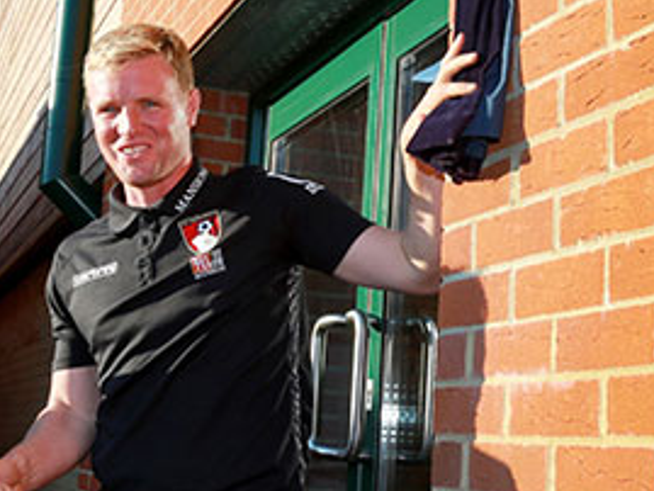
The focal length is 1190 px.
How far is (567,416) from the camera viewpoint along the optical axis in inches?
70.7

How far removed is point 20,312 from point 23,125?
4.07ft

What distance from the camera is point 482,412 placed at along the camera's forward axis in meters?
2.01

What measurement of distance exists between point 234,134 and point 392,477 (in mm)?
1573

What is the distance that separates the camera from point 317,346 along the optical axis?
314cm

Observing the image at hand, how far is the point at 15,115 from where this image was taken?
26.4 feet

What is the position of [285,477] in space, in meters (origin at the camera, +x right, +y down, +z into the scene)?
(-0.09, 0.48, 2.45)

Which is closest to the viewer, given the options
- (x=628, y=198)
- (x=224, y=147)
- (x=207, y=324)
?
(x=628, y=198)

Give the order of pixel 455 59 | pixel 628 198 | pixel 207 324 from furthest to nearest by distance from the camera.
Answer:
1. pixel 207 324
2. pixel 455 59
3. pixel 628 198

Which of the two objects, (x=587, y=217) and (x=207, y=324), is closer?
(x=587, y=217)

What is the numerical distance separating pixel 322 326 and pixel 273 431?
66 centimetres

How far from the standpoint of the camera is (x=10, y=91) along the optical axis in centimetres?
867

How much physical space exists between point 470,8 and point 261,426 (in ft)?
3.11

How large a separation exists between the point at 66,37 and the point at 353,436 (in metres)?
3.16

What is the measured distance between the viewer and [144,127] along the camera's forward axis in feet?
8.65

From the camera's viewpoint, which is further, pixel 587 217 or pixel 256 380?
pixel 256 380

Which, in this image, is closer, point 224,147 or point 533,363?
point 533,363

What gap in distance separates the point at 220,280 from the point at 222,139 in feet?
5.81

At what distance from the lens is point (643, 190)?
169 centimetres

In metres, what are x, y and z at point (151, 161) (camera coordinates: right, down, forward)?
(-0.39, -0.19, 2.64)

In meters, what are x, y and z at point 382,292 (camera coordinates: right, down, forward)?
(0.15, 0.13, 3.18)

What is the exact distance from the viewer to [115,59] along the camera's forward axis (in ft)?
8.70

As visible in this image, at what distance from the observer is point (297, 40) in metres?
3.73
